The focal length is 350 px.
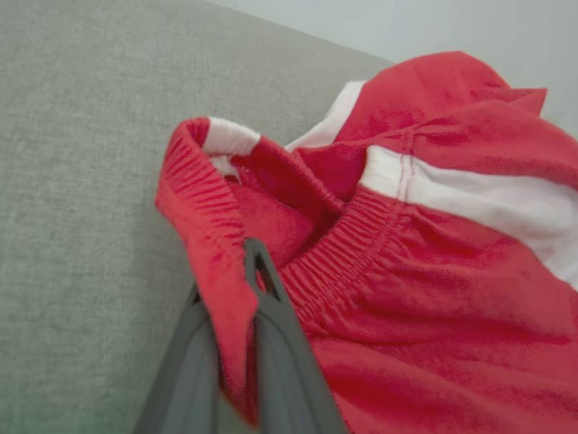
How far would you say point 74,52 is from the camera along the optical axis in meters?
0.162

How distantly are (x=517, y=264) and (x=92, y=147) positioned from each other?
173 mm

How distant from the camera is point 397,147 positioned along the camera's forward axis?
145 millimetres

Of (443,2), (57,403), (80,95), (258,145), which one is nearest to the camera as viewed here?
(57,403)

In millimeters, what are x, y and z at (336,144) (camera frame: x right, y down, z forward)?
(18, -28, 142)

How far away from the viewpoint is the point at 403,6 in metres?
0.629

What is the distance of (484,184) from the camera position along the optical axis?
0.493 ft

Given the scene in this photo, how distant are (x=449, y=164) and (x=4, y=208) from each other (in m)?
0.161

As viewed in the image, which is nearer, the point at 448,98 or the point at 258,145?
the point at 258,145

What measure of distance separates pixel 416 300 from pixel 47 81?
177mm

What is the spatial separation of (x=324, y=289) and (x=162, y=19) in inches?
8.48

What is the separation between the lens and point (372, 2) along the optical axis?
0.608 meters

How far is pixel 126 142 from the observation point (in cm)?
14.0

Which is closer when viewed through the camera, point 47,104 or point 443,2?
point 47,104

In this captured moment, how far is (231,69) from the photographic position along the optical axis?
215 mm

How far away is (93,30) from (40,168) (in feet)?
0.372

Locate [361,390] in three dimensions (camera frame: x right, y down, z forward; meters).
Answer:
(0.021, 0.052, 0.115)

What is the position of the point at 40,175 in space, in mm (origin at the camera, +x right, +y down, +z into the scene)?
(-90, -15, 115)

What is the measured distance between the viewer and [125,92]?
0.519 feet

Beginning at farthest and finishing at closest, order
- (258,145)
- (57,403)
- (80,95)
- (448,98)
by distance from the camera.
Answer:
(448,98) > (80,95) > (258,145) > (57,403)

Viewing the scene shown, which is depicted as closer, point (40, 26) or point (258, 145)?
point (258, 145)

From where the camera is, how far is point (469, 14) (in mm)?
670

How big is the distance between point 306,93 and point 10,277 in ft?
0.645
